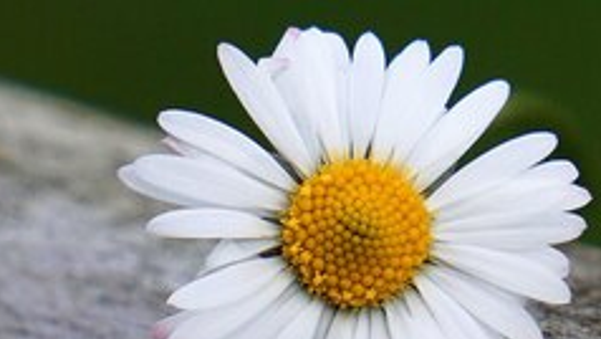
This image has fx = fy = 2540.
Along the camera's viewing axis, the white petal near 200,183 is 13.4 centimetres out.
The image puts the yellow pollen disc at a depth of 13.5 centimetres.
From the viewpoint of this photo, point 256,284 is 13.4 centimetres away.
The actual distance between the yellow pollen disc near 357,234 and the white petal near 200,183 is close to 0.9 centimetres.
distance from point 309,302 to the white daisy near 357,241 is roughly 0.4 centimetres
